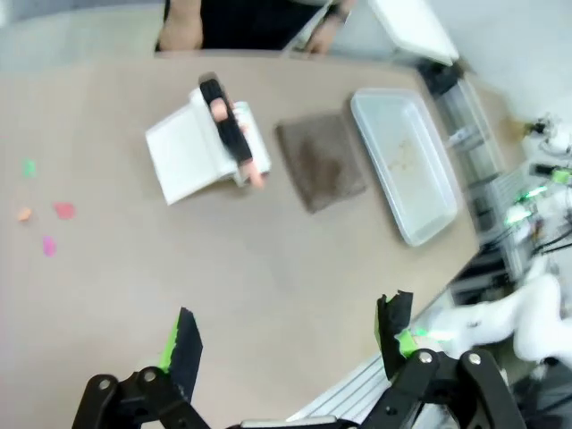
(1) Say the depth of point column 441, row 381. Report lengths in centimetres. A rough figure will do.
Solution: 9
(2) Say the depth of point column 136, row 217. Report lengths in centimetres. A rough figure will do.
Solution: 38
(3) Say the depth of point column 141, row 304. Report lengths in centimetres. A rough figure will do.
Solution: 36
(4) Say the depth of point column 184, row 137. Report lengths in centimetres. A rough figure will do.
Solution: 39
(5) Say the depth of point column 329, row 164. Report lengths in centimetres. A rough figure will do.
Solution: 57
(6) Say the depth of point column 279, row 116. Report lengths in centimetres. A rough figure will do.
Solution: 55
